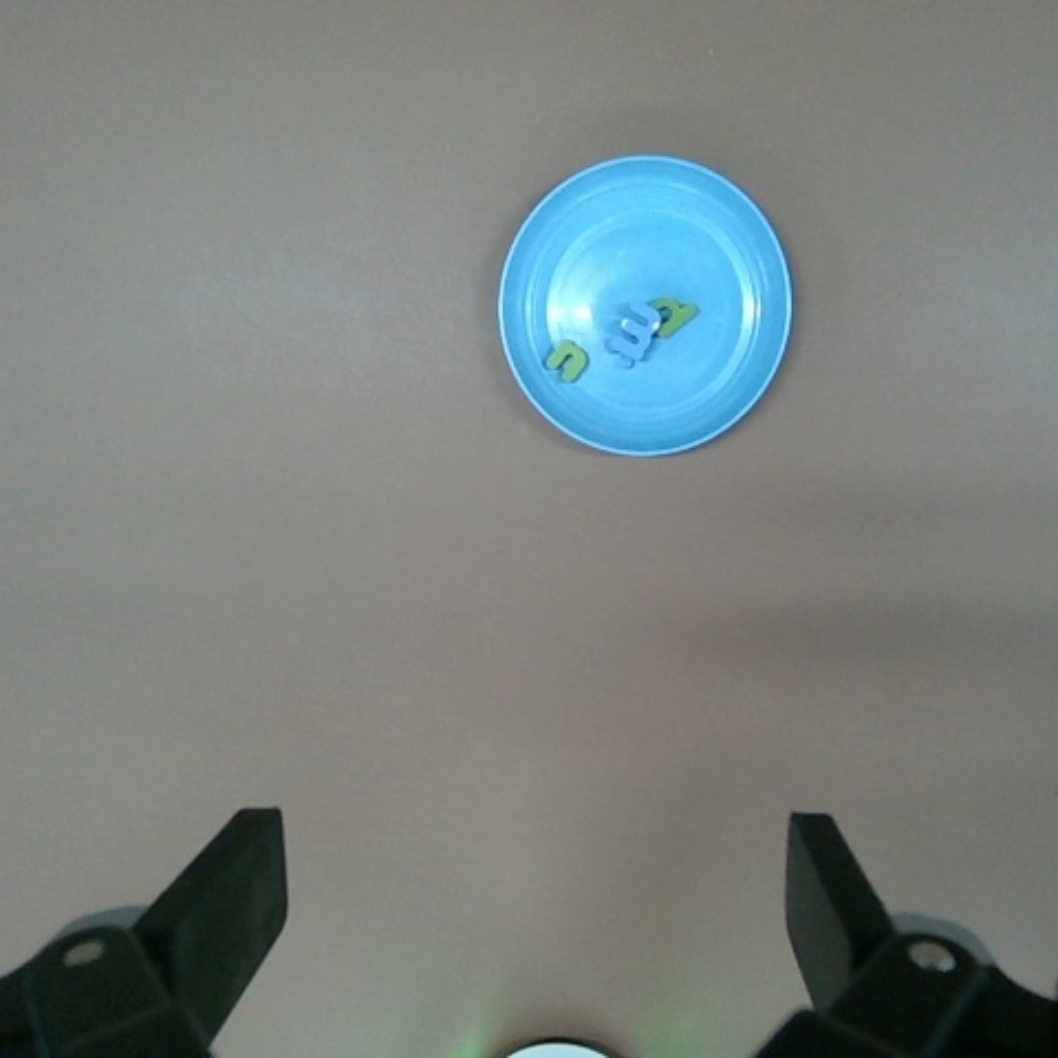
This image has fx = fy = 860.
Verify: width of the blue plate > 10 cm?
Answer:
Yes.
